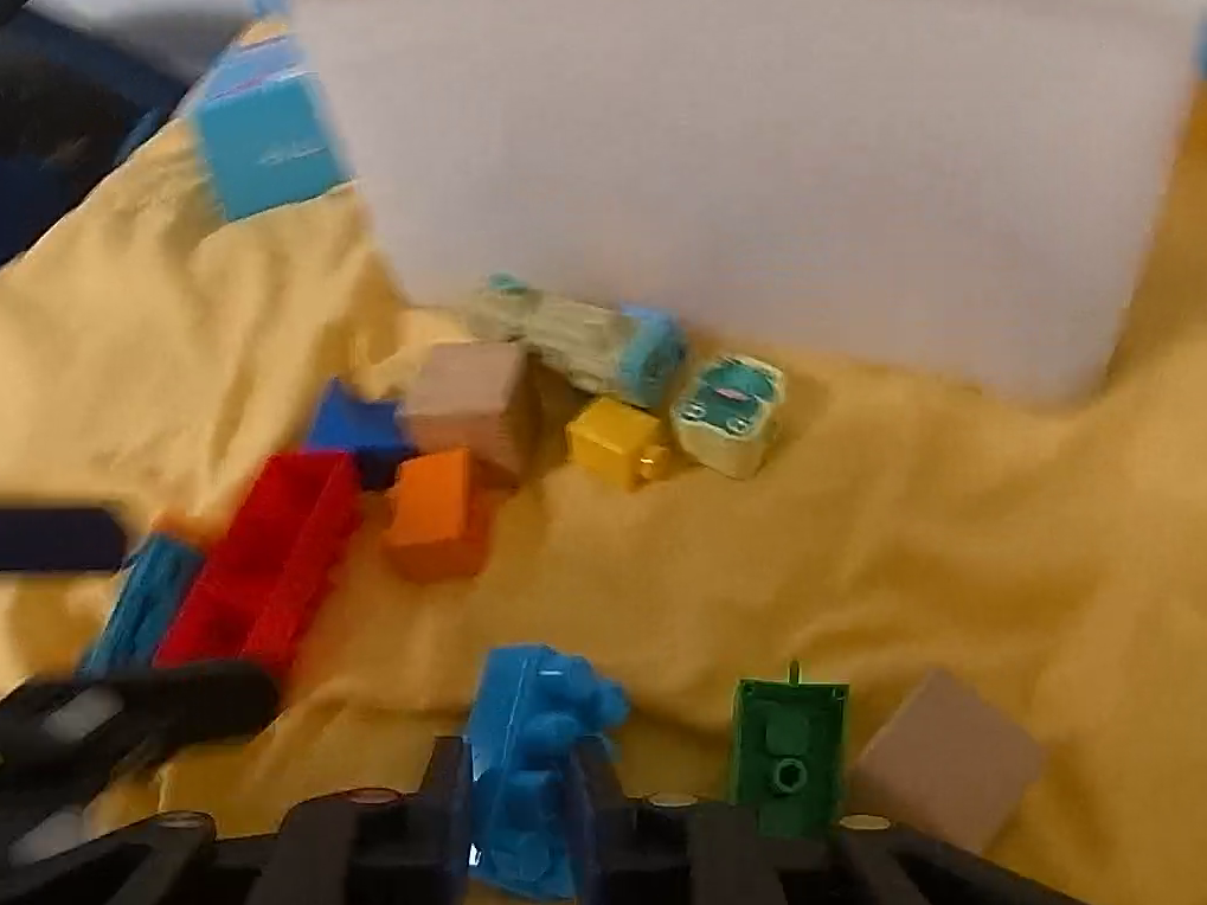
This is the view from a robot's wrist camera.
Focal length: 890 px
Q1. Jaw opening for the small yellow block at (616,440)? No need to be exact.
A1. 2 cm

Q2. What is the real-world size of the small yellow block at (616,440) at its longest? No need to be exact.
A2. 3 cm

Q3. Compare the depth of the small yellow block at (616,440) and the white bin; which is closer to the camera?
A3. the white bin

